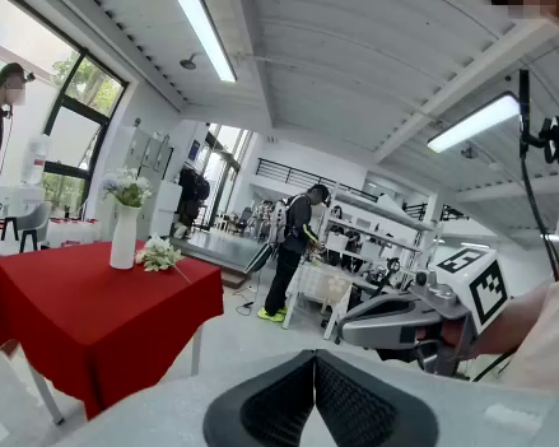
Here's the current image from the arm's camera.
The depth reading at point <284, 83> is 238 cm.
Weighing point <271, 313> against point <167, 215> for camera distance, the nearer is point <271, 313>.
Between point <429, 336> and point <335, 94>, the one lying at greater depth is point <335, 94>.
